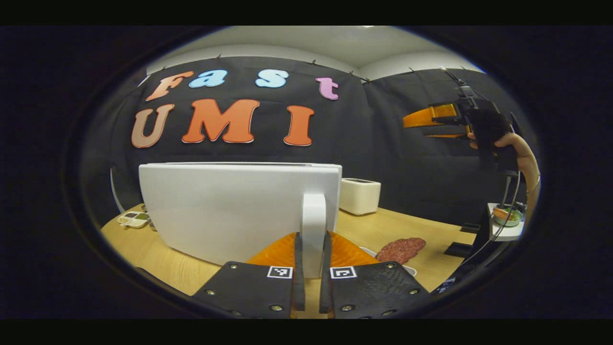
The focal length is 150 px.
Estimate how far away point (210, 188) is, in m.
0.135
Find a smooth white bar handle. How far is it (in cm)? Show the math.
Position in the image: (313, 230)
Opposite edges: (300, 235), (325, 235)
Span in pixels = 325 - 300 = 25 px
Actual span ≈ 2.1 cm
Distance = focal length × actual span / span in pixels = 150 × 2.1 / 25 = 12.6 cm
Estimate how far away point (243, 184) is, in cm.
13.5
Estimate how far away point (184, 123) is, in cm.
56.5
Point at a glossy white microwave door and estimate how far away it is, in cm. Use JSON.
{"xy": [239, 206], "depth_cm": 14.0}
